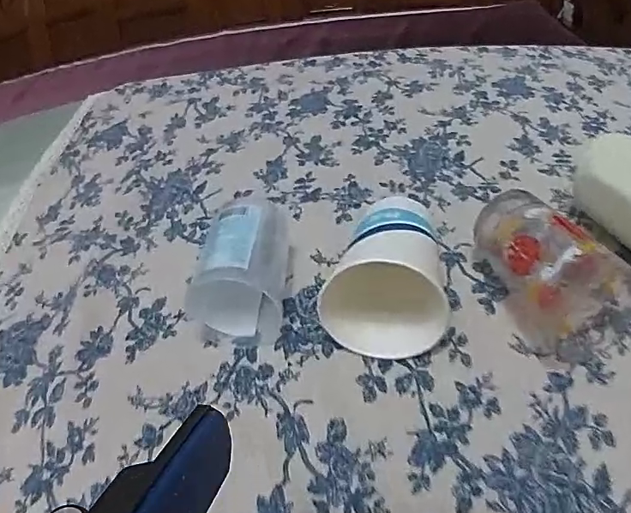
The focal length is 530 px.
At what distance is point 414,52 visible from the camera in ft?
2.143

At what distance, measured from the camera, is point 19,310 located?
37.6 centimetres

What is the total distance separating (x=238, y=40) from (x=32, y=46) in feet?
2.194

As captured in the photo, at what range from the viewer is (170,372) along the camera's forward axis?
1.032 ft

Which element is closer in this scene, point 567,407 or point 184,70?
point 567,407

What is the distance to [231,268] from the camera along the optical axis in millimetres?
293

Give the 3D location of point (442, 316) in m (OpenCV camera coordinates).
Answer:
(0.068, 0.033, 0.276)

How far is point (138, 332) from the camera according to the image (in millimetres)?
344

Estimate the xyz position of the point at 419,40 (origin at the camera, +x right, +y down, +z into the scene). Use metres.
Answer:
(0.200, -0.448, 1.014)

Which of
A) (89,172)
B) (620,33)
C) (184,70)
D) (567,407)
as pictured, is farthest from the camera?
(184,70)

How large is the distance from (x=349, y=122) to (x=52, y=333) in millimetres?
343

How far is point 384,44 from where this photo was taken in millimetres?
1015

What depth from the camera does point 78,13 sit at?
4.036 feet

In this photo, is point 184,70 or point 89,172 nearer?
point 89,172

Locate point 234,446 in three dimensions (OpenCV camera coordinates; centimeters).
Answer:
(-4.7, 10.1, 27.1)

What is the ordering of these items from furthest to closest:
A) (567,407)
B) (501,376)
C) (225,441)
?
(501,376)
(567,407)
(225,441)

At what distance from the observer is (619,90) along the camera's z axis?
1.761 ft

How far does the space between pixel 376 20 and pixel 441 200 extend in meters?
0.875

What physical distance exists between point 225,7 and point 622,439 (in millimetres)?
1289

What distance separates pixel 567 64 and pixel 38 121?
2.416ft

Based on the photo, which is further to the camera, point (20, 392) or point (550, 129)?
point (550, 129)

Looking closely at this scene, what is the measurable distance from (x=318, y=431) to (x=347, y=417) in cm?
1.8

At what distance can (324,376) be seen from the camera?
0.975 ft
